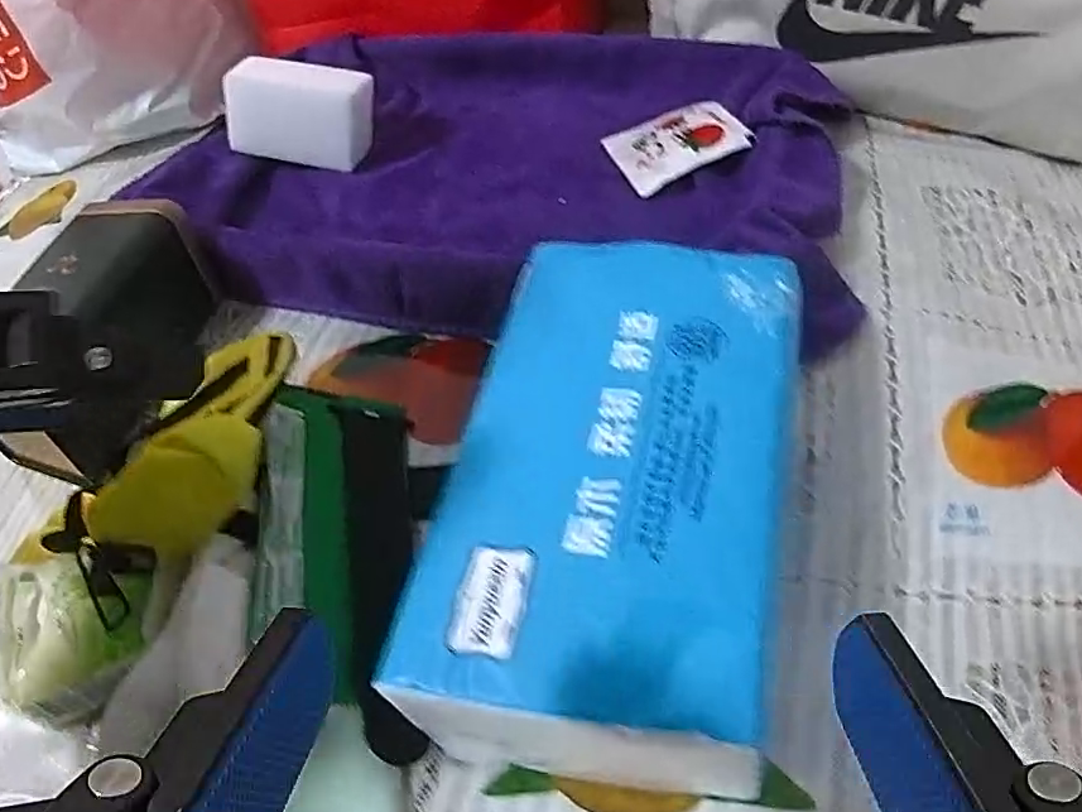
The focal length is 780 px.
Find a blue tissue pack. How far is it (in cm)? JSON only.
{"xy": [585, 619], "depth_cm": 16.5}
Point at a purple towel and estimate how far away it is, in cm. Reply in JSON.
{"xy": [487, 158], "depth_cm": 39.4}
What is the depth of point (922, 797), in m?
0.08
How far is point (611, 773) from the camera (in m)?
0.18
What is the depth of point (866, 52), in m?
0.36
